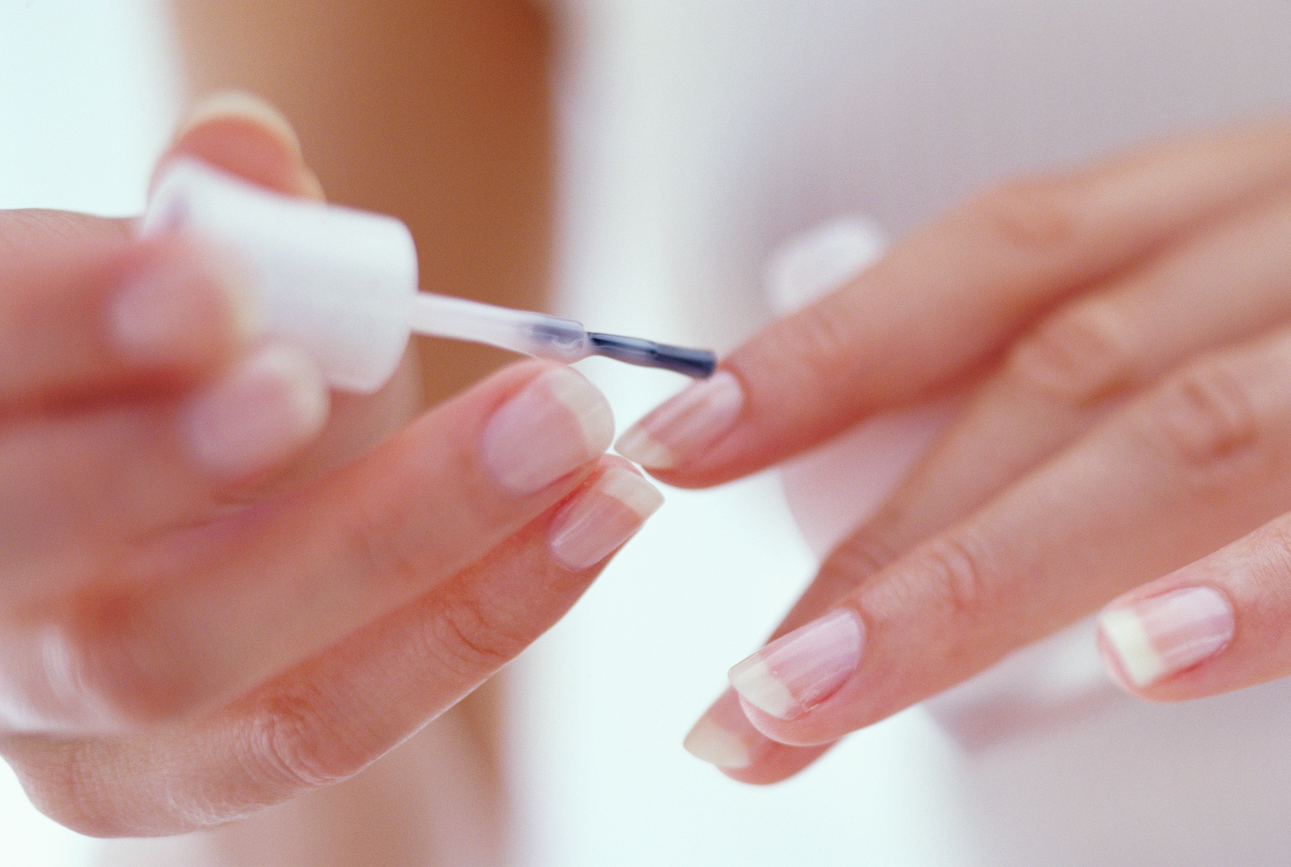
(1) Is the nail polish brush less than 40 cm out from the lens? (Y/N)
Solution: Y
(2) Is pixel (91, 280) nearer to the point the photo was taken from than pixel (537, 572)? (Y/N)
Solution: Y
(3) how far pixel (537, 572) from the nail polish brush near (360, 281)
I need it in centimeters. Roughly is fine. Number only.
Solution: 6
